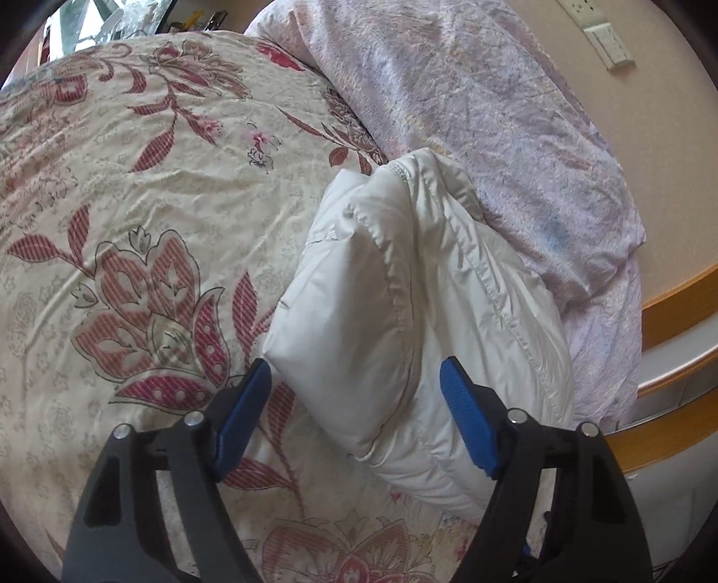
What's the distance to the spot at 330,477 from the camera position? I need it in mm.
Approx. 119mm.
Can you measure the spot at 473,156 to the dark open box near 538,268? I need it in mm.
I don't see any dark open box in this image.
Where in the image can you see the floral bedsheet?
135,180
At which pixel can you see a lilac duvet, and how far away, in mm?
494,135, 260mm
